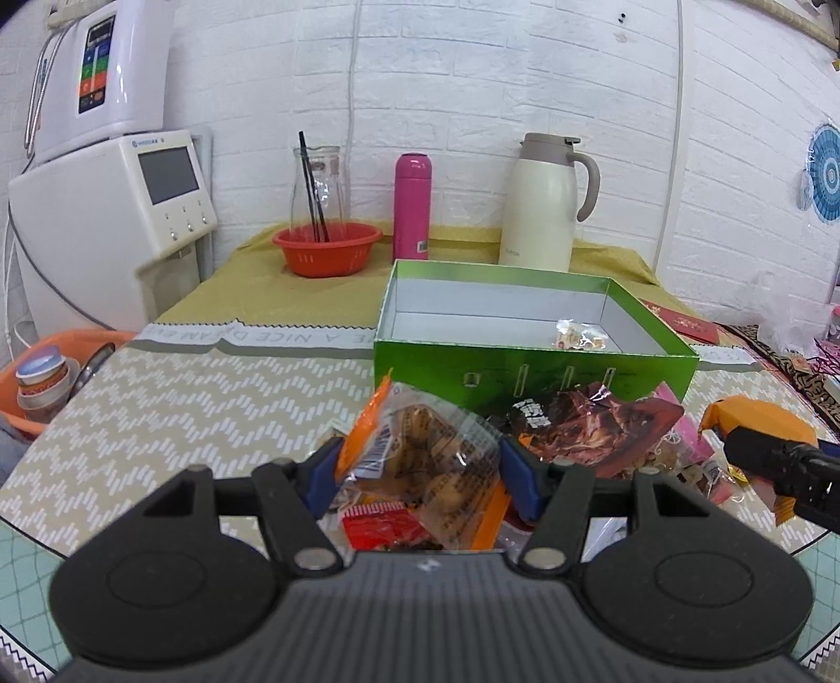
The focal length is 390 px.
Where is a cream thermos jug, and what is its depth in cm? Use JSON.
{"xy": [541, 205], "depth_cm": 60.4}
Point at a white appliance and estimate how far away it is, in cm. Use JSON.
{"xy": [109, 219], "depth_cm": 44.6}
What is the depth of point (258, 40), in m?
0.52
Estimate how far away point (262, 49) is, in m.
0.54
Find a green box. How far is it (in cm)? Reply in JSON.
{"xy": [468, 333], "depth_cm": 45.0}
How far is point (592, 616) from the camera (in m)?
0.04
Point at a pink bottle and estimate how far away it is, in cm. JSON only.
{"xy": [412, 178], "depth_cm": 60.6}
